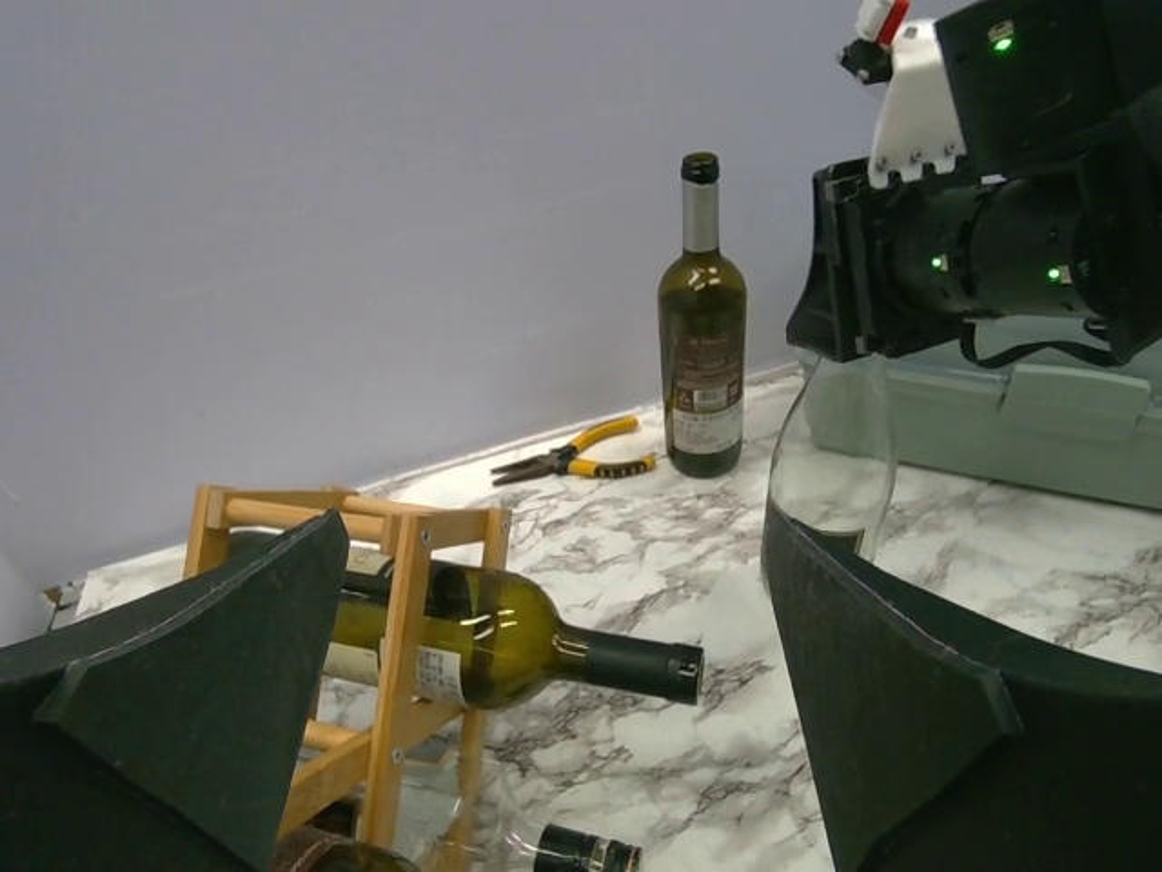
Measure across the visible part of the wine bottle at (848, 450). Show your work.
Actual span ~ 7.5 cm
Edges: (781, 432), (895, 463)
Span in the image = sqrt((895 - 781)**2 + (463 - 432)**2) = 118 px
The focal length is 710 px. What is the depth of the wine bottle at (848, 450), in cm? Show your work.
Distance from the camera = focal length * actual span / span in the image = 710 * 7.5 / 118 = 45.1 cm
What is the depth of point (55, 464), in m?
0.62
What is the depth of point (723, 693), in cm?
51.1
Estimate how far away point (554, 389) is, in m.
0.75
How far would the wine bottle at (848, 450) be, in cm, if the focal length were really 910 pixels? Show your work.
Distance from the camera = focal length * actual span / span in the image = 910 * 7.5 / 118 = 57.8 cm
